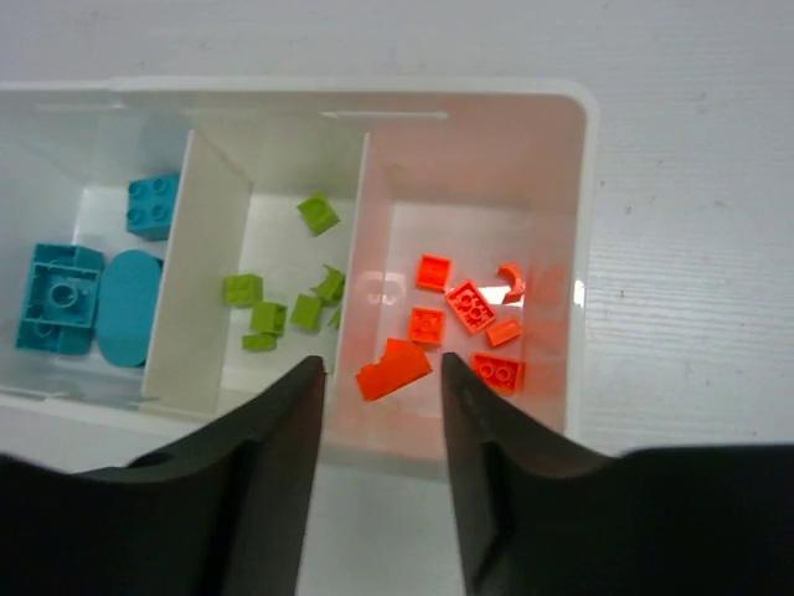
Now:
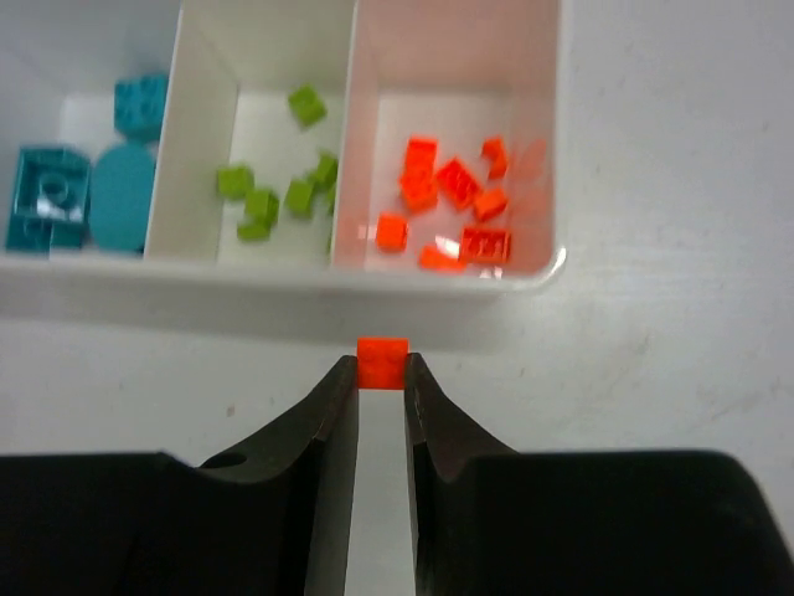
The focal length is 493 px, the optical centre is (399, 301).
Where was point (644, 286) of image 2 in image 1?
[665, 424]
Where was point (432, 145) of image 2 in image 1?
[445, 265]
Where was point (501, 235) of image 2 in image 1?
[515, 364]
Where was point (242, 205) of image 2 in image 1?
[249, 314]
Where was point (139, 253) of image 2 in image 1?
[143, 365]
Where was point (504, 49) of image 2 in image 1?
[523, 173]
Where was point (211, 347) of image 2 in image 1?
hidden
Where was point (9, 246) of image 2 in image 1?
[19, 345]
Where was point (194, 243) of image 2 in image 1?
[197, 359]
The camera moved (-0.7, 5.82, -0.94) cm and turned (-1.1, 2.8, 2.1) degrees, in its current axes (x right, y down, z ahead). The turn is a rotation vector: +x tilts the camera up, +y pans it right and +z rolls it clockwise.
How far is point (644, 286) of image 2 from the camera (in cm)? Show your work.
Same point in image 1: (665, 424)
Lens distortion: small
With the camera's turn undone = (665, 424) rotated by (1.1, -2.8, -2.1) degrees = (638, 402)
Parallax in y = 402 - 286 = 116 px
Pixels from centre = 402 - 301 = 101 px
Depth = (focal length * move down - pixels from centre * move ahead) / parallax = (493 * 5.82 - 101 * (-0.94)) / 116 = (2869.26 - (-94.94)) / 116 = 2964.2 / 116 = 25.6 cm
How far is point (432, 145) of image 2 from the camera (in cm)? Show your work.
Same point in image 1: (445, 265)
Lens distortion: small
With the camera's turn undone = (445, 265) rotated by (1.1, -2.8, -2.1) degrees = (419, 254)
Parallax in y = 254 - 145 = 109 px
Pixels from centre = 254 - 301 = -47 px
Depth = (focal length * move down - pixels from centre * move ahead) / parallax = (493 * 5.82 - (-47) * (-0.94)) / 109 = (2869.26 - 44.18) / 109 = 2825.08 / 109 = 25.9 cm
